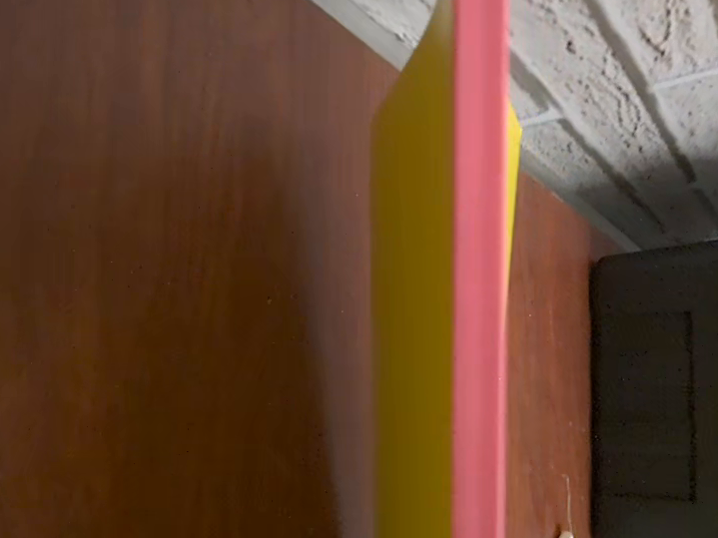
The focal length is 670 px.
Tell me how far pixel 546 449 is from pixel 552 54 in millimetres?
193

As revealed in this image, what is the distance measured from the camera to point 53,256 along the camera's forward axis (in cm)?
15.1

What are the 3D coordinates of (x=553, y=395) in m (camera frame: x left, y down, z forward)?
(-0.111, 0.067, 0.365)

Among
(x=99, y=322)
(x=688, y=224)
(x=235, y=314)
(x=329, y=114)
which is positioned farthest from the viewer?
(x=688, y=224)

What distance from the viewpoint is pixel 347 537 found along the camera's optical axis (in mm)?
215

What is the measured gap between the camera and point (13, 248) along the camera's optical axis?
0.145m

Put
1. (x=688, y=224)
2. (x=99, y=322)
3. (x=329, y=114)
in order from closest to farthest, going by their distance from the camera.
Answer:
(x=99, y=322) < (x=329, y=114) < (x=688, y=224)

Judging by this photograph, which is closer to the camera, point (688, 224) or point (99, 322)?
point (99, 322)

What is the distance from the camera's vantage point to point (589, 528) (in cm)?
40.4

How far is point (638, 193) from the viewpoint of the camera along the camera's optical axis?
469mm

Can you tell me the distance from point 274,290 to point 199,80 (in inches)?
2.19

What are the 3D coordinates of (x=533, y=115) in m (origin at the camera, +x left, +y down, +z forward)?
(-0.096, -0.078, 0.357)

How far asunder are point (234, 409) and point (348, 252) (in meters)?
0.065

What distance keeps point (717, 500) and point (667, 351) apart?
0.085 m

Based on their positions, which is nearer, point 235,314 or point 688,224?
point 235,314

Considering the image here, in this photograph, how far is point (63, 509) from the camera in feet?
0.486

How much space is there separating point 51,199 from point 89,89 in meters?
0.025

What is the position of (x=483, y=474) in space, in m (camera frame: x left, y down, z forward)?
(-0.014, 0.022, 0.073)

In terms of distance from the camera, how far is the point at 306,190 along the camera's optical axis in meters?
0.214

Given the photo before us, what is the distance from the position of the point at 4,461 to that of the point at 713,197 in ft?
1.614

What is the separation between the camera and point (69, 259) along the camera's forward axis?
0.154 metres

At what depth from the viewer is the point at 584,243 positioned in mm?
423
